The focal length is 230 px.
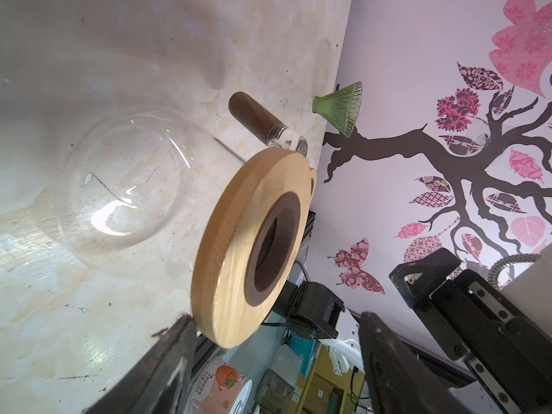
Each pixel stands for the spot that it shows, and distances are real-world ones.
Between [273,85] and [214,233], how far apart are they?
271 mm

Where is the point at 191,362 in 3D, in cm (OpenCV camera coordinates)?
(-3.3, 5.7, 9.4)

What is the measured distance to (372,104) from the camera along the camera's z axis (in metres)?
0.58

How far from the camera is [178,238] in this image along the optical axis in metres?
0.23

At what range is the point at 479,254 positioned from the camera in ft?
1.86

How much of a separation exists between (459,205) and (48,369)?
2.382 feet

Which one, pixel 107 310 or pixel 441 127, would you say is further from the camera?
pixel 441 127

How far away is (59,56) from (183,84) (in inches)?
3.13

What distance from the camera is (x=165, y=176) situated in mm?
196

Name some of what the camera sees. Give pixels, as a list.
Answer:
- clear glass carafe (121, 180)

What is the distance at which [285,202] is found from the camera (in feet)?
0.41

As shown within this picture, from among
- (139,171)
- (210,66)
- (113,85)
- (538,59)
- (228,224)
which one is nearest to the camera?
(228,224)

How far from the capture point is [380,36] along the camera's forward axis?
53.2 centimetres

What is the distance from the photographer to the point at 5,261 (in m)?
0.12

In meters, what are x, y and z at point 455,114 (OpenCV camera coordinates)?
(0.406, -0.196, 0.512)

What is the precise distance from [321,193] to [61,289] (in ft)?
2.09

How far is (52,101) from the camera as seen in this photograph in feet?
0.39

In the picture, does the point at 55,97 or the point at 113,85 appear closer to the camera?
the point at 55,97
